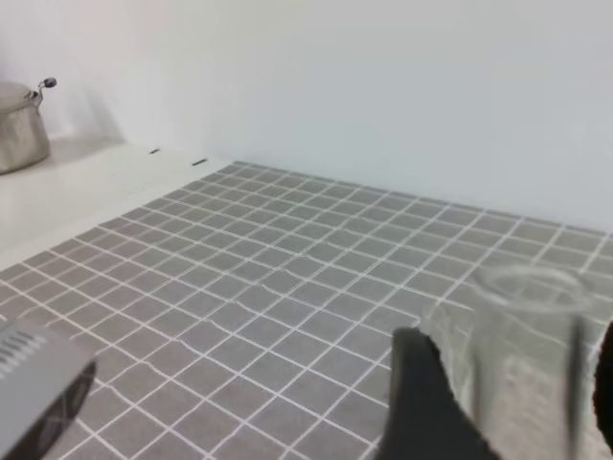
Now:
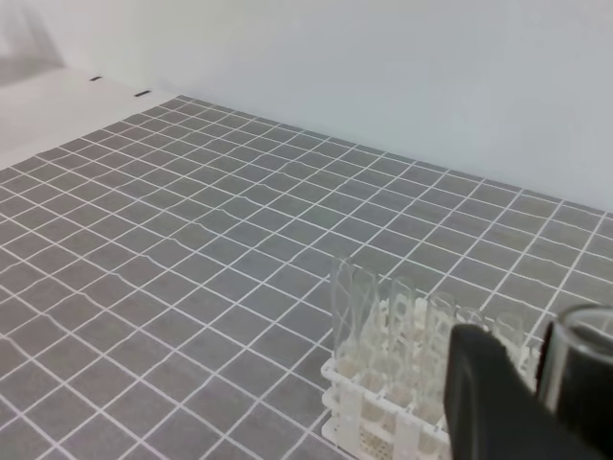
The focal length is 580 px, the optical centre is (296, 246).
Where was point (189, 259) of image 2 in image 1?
[253, 322]
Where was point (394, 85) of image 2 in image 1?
[457, 134]
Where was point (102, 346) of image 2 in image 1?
[168, 419]
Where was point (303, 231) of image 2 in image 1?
[371, 288]
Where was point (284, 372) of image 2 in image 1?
[367, 445]
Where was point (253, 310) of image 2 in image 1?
[326, 375]
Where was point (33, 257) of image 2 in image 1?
[95, 326]
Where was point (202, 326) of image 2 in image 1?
[273, 395]
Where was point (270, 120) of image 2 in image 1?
[326, 178]
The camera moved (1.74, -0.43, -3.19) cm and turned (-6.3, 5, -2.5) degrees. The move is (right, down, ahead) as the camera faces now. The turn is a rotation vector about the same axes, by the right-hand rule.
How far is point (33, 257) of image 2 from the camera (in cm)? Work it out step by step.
Same point in image 1: (95, 326)
Lens distortion: small
With the camera's turn undone = (95, 326) rotated by (6.3, -5, 2.5) degrees = (36, 253)
Disparity in y = 253 - 257 = -4 px, too small to triangulate
Depth by eye ≈ 61.0 cm
